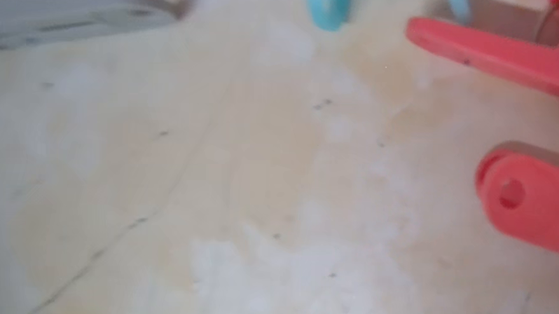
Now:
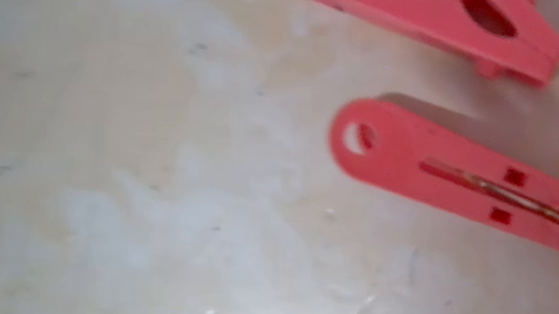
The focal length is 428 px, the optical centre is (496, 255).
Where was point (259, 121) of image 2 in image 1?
[379, 171]
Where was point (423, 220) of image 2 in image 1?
[537, 265]
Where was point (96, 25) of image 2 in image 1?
[233, 85]
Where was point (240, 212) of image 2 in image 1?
[357, 259]
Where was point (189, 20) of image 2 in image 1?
[319, 78]
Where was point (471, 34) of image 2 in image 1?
out of view
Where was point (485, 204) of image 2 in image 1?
out of view
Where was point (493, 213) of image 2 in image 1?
out of view
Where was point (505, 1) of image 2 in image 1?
out of view
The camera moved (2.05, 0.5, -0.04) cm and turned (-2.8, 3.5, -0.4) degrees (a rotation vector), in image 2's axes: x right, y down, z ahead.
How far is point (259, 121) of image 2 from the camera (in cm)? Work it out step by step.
Same point in image 1: (379, 171)
Lens distortion: small, but non-square pixels can throw off triangulation
Depth ~ 9.5 cm
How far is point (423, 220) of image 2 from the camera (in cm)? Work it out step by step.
Same point in image 1: (537, 265)
Lens distortion: small
Corrected for the turn = (537, 265) rotated by (2.8, -3.5, 0.4) degrees = (511, 244)
Disparity in x = 511 - 423 = 88 px
Pixels from centre = 511 - 496 = 15 px
Depth = (focal length * move right - pixels from centre * move ahead) / disparity = (428 * 2.05 - 15 * (-0.04)) / 88 = (877.4 - (-0.6)) / 88 = 878 / 88 = 10.0 cm
